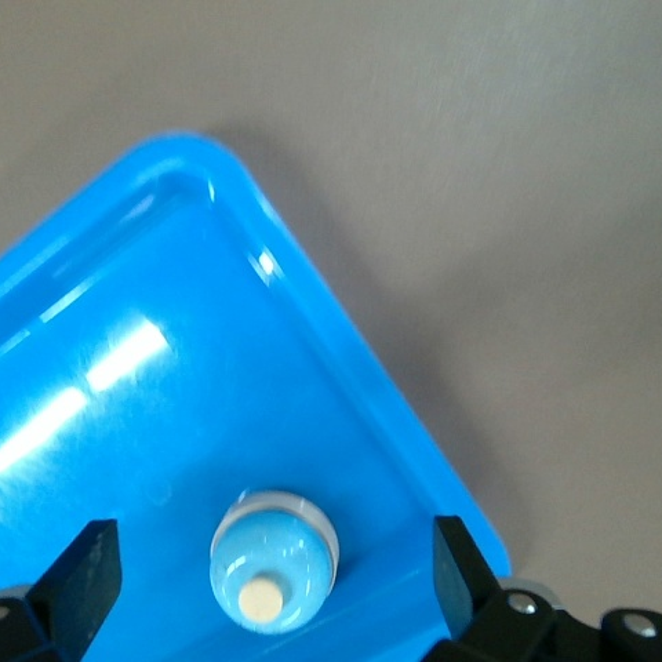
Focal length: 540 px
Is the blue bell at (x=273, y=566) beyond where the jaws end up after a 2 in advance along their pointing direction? Yes.
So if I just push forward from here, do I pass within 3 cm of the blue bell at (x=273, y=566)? No.
